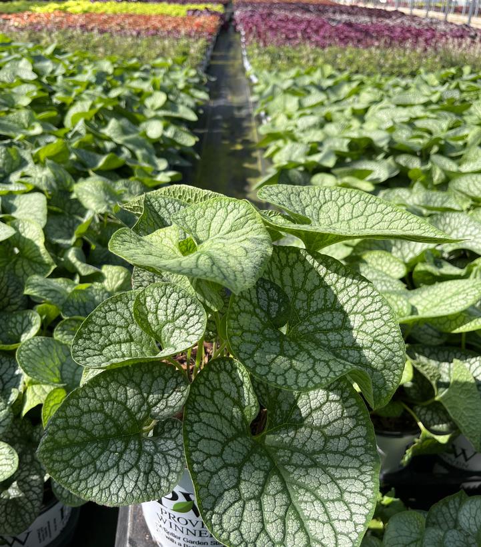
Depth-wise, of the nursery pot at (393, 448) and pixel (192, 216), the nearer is pixel (192, 216).
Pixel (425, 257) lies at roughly 0.882 m from the camera.
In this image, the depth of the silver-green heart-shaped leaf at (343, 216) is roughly 0.617 m.
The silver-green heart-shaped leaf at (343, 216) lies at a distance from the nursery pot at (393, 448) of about 0.305 m.
